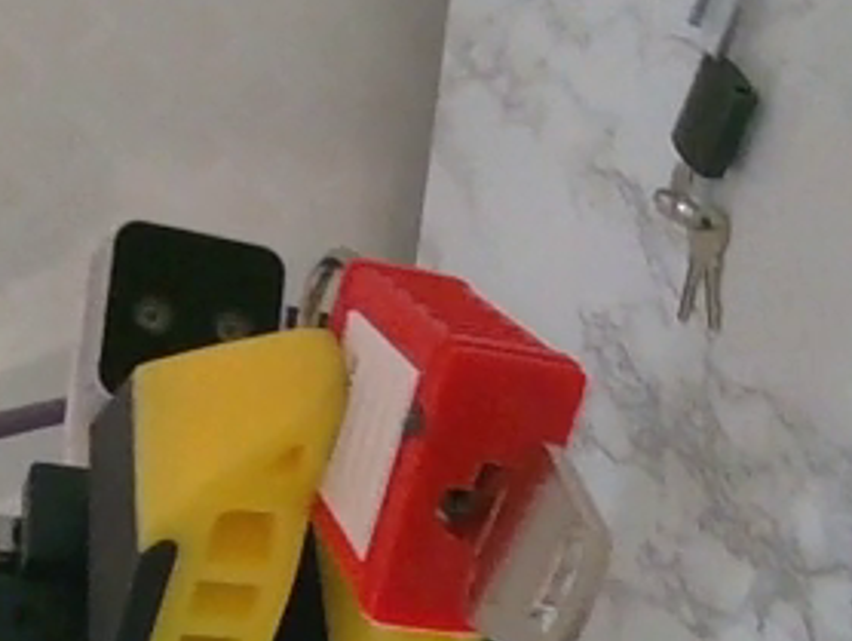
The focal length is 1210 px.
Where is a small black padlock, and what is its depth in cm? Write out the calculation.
Pixel: (709, 136)
Endpoints: (694, 174), (737, 65)
Span in pixels = sqrt((737 - 694)**2 + (174 - 65)**2) = 117 px
True span ~ 3.5 cm
Depth = focal length * true span / span in pixels = 1210 * 3.5 / 117 = 36.2 cm
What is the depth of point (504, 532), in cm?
14.8
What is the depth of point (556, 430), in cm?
15.1
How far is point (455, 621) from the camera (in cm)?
15.6
